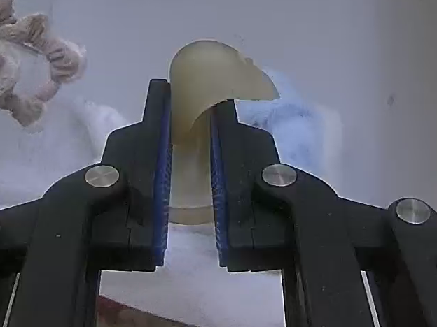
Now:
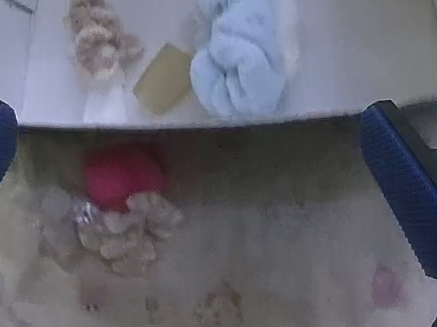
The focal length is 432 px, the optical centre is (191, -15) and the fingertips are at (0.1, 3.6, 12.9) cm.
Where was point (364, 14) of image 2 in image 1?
[418, 137]
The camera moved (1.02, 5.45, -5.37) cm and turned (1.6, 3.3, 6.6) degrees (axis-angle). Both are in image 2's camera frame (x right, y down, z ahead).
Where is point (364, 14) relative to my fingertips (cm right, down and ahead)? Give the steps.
Match in image 1: (418, 137)
Lens distortion: too large to triangulate
Depth ≈ 25.6 cm
Right of the camera ≈ 10.9 cm
Down from the camera ≈ 1.8 cm
Offset = (right, down, depth) − fingertips = (10.9, 1.8, 25.6) − (0.1, 3.6, 12.9) = (10.8, -1.8, 12.7) cm
If I closed now, would that point be between the fingertips? no
